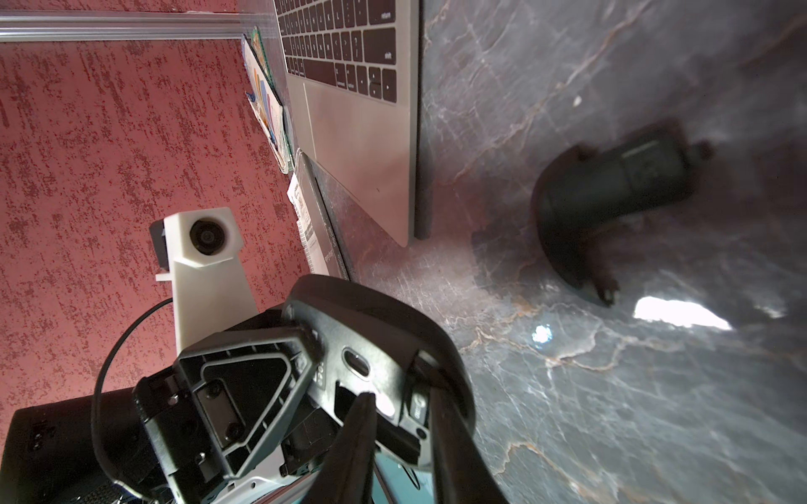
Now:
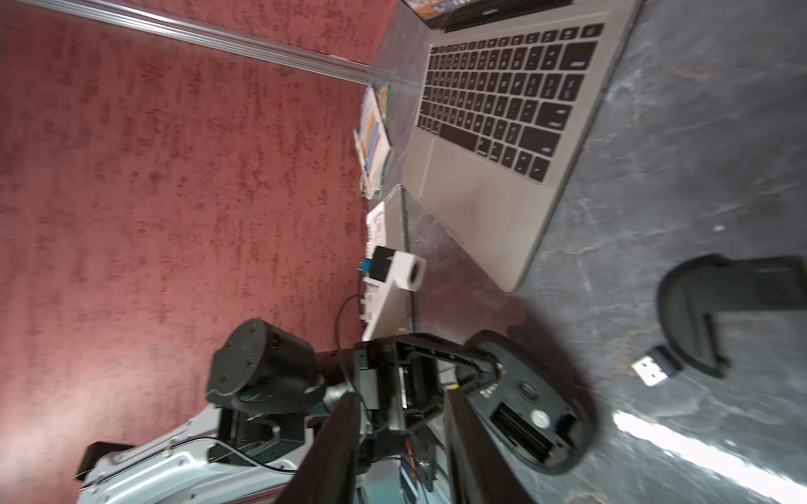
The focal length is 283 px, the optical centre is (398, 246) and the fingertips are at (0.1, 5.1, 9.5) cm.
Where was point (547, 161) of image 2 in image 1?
[393, 72]
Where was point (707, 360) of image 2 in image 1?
[589, 286]
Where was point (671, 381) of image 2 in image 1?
[565, 317]
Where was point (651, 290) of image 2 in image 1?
[526, 209]
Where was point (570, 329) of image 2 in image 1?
[468, 274]
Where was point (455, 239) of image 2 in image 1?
[352, 197]
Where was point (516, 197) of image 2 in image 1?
[382, 129]
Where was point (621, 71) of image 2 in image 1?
out of view
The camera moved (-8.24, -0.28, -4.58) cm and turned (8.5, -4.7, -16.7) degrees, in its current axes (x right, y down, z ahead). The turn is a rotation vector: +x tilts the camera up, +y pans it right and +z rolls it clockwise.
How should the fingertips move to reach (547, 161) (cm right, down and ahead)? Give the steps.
In image 1: (393, 72)
Lens distortion: small
With the camera's turn undone = (393, 72) rotated by (-8.5, 4.7, 16.7) degrees = (457, 132)
Disparity in x = 457 - 547 = -90 px
Pixels from centre = 457 - 398 = 59 px
Depth = (focal length * move right - pixels from centre * move ahead) / disparity = (283 * (-8.24) - 59 * (-4.58)) / (-90) = (-2331.92 - (-270.22)) / (-90) = -2061.7 / (-90) = 22.9 cm
Right of the camera ≈ 12.1 cm
Down from the camera ≈ -6.4 cm
From the fingertips = (right, down, depth) - fingertips = (12.1, -6.4, 22.9) - (0.1, 5.1, 9.5) = (12.0, -11.5, 13.4) cm
Would the fingertips close on that exact spot? no
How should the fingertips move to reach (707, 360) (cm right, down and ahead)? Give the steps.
In image 1: (589, 286)
Lens distortion: small
With the camera's turn undone = (589, 286) rotated by (-8.5, 4.7, 16.7) degrees = (607, 397)
Disparity in x = 607 - 707 = -100 px
Pixels from centre = 607 - 398 = 209 px
Depth = (focal length * move right - pixels from centre * move ahead) / disparity = (283 * (-8.24) - 209 * (-4.58)) / (-100) = (-2331.92 - (-957.22)) / (-100) = -1374.7 / (-100) = 13.7 cm
Right of the camera ≈ 15.0 cm
Down from the camera ≈ 5.2 cm
From the fingertips = (right, down, depth) - fingertips = (15.0, 5.2, 13.7) - (0.1, 5.1, 9.5) = (14.9, 0.1, 4.2) cm
Would the fingertips close on that exact spot? no
